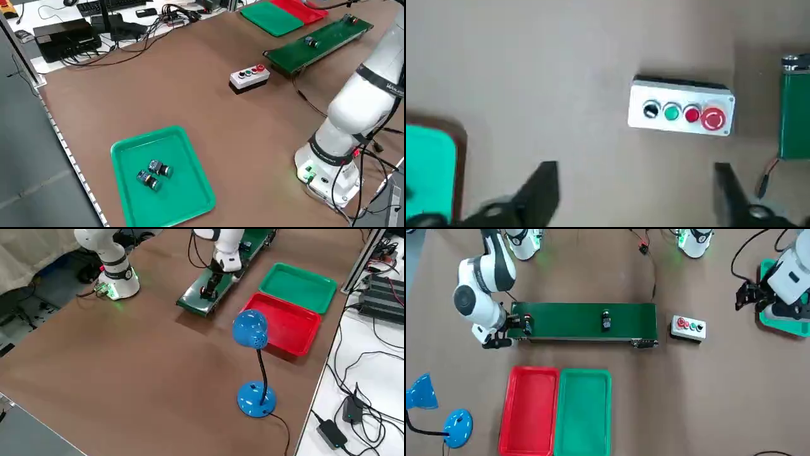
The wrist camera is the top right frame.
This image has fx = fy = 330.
The approach depth from the fingertips to the control box at (679, 111) is about 14 inches.
In the photo, the control box at (679, 111) is found to the right of the gripper.
